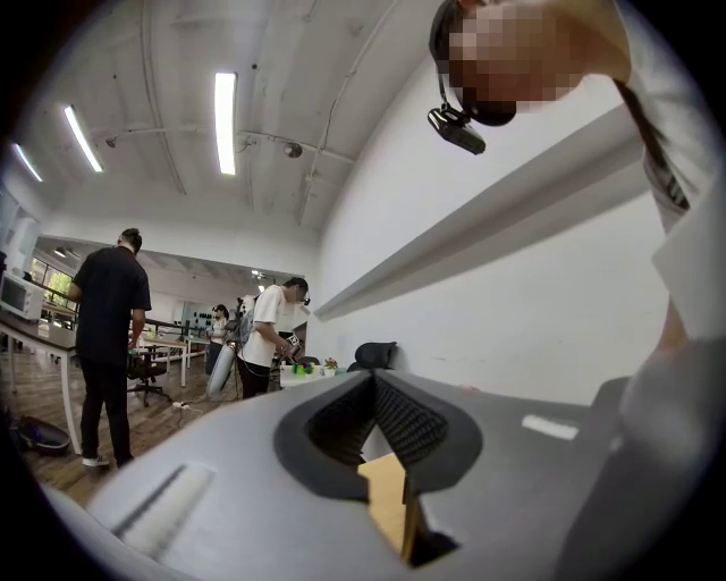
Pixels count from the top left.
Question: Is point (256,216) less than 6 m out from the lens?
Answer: Yes

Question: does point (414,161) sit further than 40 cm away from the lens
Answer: Yes

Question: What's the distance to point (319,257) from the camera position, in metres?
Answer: 2.65 m

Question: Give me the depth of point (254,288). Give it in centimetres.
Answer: 576 cm

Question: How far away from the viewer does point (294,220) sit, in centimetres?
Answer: 287 cm

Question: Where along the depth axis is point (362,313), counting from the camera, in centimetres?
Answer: 134 cm

